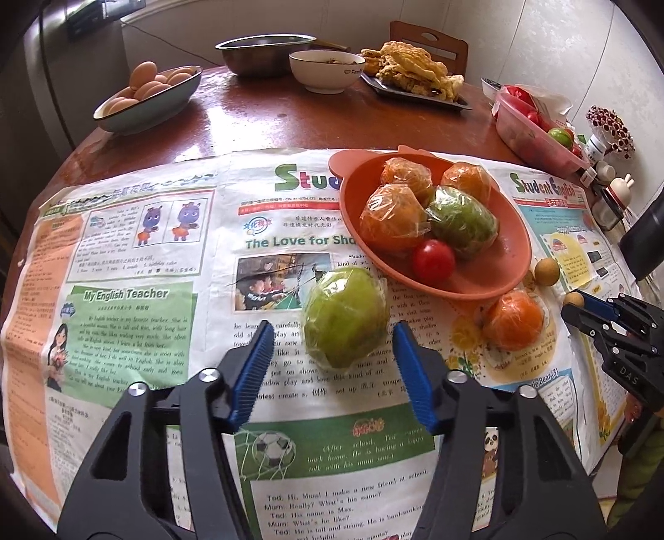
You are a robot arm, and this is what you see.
Need depth of the spot at pixel (482, 156) from the camera.
Answer:
277 mm.
How far does the spot at pixel (444, 165) lie from the point of view of this shot?
Answer:
202 mm.
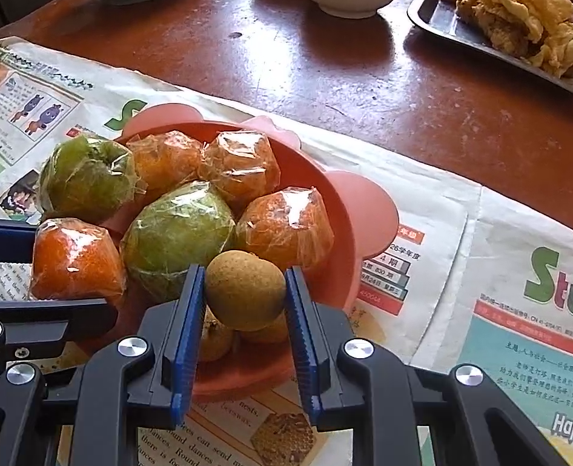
Need depth of the spot at pixel (37, 52) from the camera.
Answer:
298 mm.
How far does the spot at pixel (64, 31) lie from the point of view of this shot?
Answer:
342 mm.
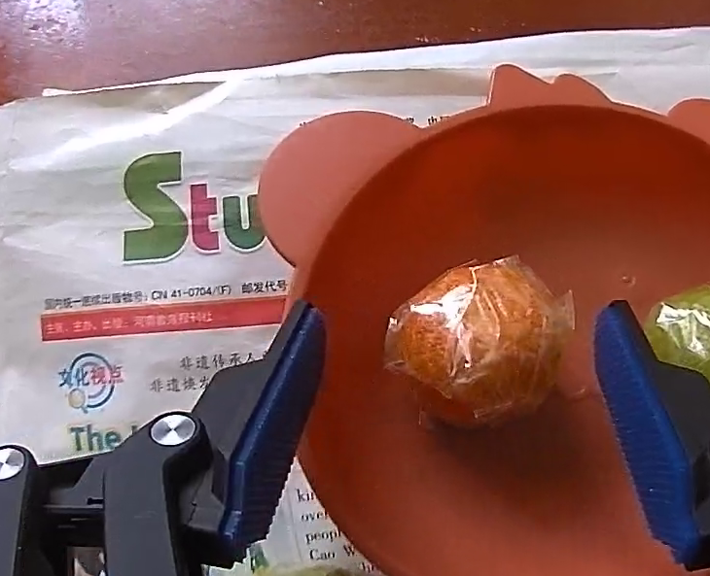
Need depth of the spot at pixel (336, 91) from the camera.
Answer:
177 mm.
How far does the spot at pixel (18, 391) lie from the point of view of this shot?
Answer:
147 mm.
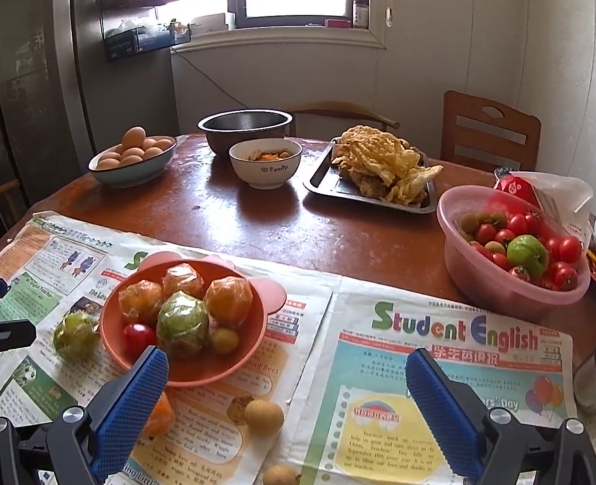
Need depth of the spot at pixel (381, 290) from the camera.
Answer:
295 mm.
How far does the spot at pixel (149, 436) lie from the point of view of this shot?
Answer:
174 mm.
